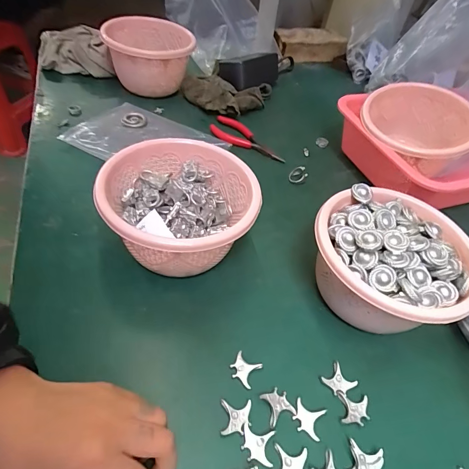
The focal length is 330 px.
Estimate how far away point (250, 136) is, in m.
0.52
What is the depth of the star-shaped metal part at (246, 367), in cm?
29.1
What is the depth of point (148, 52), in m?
0.53
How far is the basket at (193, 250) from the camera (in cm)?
34.7
